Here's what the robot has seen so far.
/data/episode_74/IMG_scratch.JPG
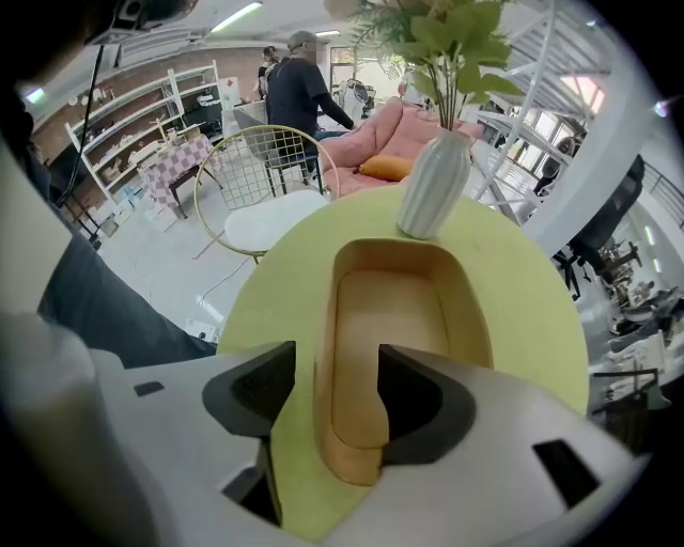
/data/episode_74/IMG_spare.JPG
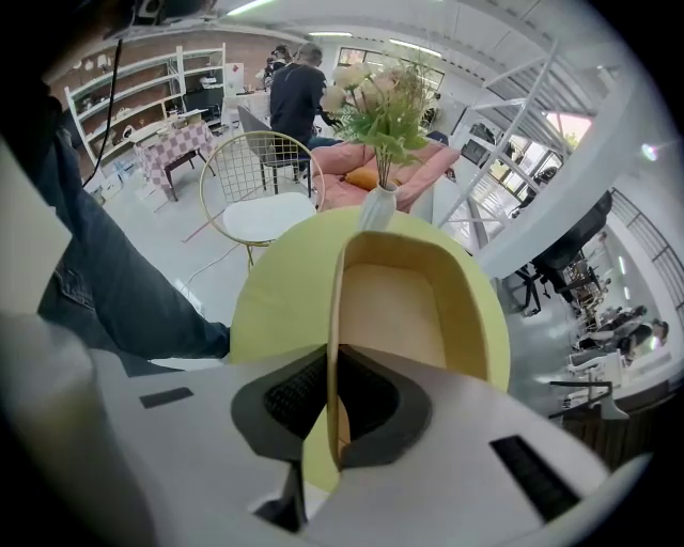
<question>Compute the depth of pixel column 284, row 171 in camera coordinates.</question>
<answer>1.681 meters.</answer>
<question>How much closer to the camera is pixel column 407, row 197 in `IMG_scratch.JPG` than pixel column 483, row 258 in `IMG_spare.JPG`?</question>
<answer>0.914 meters.</answer>
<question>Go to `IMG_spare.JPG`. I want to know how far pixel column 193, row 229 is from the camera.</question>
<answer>1.078 meters.</answer>
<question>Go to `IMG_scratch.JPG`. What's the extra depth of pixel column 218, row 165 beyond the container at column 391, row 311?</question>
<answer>1.184 meters.</answer>
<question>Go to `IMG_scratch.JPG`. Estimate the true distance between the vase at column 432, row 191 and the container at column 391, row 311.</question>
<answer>0.119 meters.</answer>
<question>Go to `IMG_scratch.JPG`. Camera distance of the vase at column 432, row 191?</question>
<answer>0.135 meters.</answer>
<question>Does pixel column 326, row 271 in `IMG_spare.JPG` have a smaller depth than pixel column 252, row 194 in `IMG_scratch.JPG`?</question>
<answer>Yep.</answer>
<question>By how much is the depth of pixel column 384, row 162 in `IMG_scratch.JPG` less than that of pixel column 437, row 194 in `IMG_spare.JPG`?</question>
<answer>1.152 meters.</answer>
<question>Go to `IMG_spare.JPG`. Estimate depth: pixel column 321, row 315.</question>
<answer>0.237 meters.</answer>
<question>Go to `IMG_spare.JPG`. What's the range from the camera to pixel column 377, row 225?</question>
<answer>0.276 meters.</answer>
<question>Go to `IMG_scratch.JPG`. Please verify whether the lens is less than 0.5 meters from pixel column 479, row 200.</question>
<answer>Nope.</answer>
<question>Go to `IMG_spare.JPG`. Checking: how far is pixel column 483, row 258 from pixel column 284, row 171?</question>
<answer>2.190 meters.</answer>
